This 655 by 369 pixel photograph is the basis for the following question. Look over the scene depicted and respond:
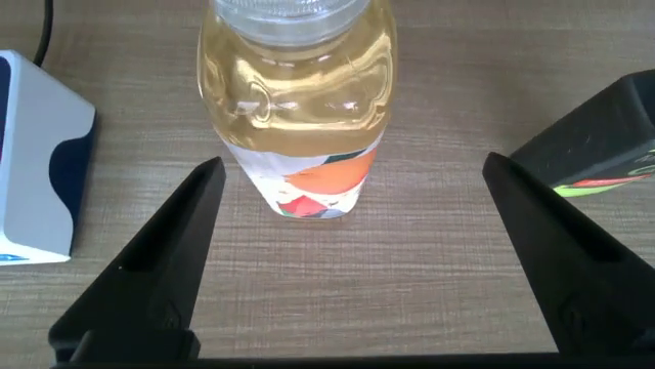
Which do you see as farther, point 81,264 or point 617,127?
point 81,264

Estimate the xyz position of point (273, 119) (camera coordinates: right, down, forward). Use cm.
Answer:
(-1.5, -1.8, 9.1)

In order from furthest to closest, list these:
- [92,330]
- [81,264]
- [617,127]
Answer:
[81,264]
[617,127]
[92,330]

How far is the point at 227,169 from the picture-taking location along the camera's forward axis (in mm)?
232

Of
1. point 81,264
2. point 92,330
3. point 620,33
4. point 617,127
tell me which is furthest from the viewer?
point 620,33

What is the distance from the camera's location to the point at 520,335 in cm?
20.2

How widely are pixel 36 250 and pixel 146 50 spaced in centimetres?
16.6

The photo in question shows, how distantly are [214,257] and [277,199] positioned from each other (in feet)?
0.271

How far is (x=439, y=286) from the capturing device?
0.690ft

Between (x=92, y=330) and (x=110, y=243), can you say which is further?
(x=110, y=243)

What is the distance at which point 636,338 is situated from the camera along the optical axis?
0.061m

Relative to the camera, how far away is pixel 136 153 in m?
0.234

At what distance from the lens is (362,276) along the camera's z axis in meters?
0.211

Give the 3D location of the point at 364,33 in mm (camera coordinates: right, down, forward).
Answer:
(10, -39, 86)

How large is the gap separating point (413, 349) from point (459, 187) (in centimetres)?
11.0

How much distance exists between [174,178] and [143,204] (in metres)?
0.026

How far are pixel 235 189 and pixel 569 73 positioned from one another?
27.9 cm

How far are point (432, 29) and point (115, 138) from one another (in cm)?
26.3

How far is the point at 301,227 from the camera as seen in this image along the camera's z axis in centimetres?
22.0

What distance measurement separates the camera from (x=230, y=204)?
0.735 ft

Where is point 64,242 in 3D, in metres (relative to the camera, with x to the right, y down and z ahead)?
(-0.158, 0.035, 0.198)

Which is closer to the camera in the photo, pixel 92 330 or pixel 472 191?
pixel 92 330

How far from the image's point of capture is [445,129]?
0.247m
